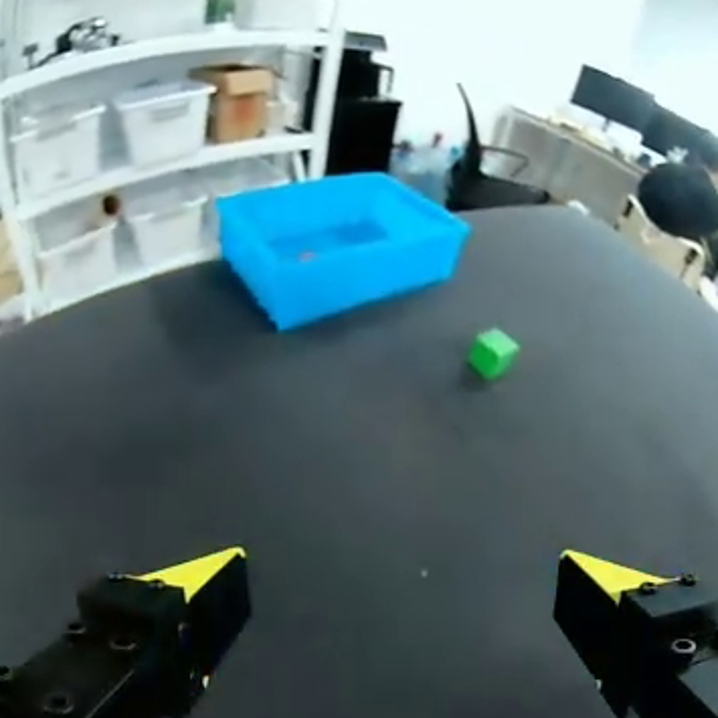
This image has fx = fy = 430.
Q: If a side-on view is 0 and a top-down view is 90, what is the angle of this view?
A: 43°
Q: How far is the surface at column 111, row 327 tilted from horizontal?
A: 0°
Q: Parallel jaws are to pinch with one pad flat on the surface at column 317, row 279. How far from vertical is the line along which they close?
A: 86°
